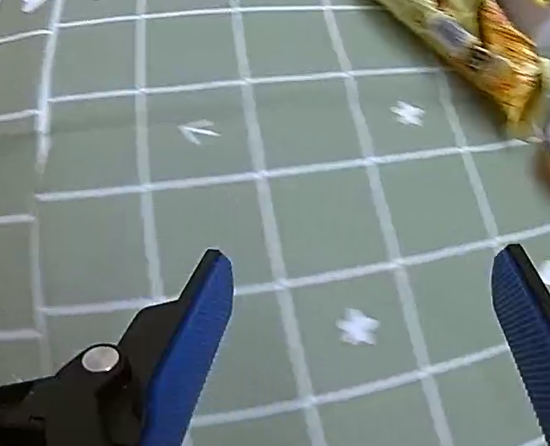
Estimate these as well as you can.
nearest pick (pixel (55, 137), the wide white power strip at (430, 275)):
Wide white power strip not found
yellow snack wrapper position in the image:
(447, 5)
